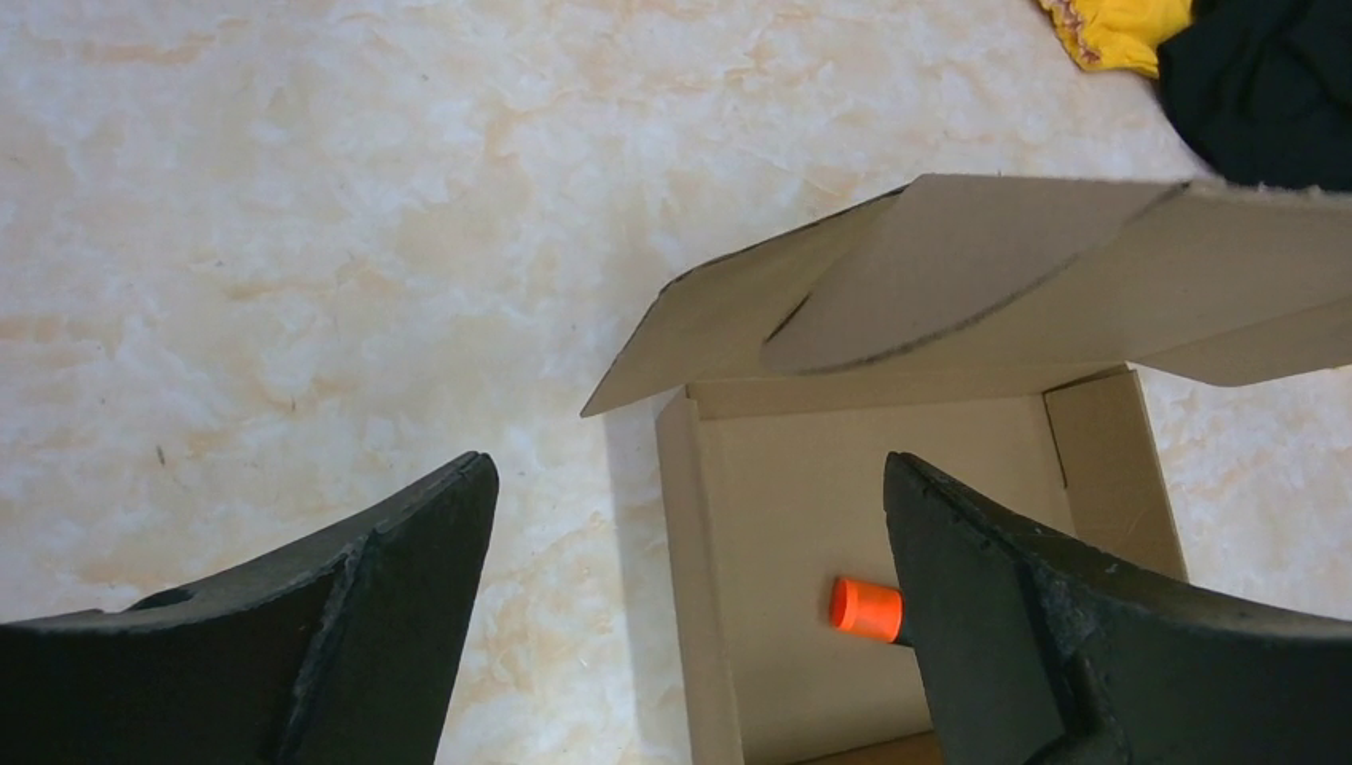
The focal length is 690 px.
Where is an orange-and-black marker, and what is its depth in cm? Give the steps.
Location: (866, 604)
Endpoints: (866, 636), (878, 584)
Size in the image = √((878 − 866)² + (636 − 584)²) = 53 px
Actual size ≈ 2.7 cm
Depth = focal length × actual size ÷ size in the image = 690 × 2.7 ÷ 53 = 35.2 cm
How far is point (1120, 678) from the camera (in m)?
0.069
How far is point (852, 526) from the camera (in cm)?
37.9
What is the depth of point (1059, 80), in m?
0.503
